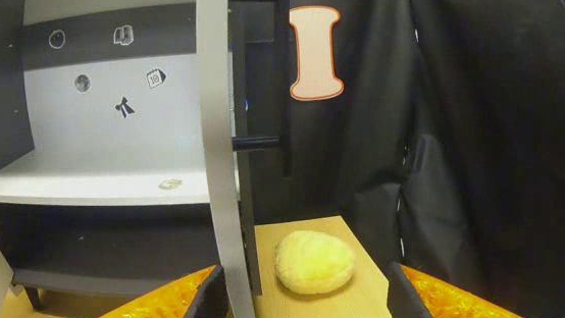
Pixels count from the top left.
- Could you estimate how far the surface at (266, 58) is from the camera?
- It's about 76.4 cm away.
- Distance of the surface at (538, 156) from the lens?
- It's roughly 45.1 cm from the lens.
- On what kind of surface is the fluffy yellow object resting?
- A light wooden board
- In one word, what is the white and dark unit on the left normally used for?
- Storage
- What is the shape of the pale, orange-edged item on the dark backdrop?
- Like a capital letter I
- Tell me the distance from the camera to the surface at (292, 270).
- Its depth is about 53.2 cm.
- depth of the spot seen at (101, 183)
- Close to 38.3 cm.
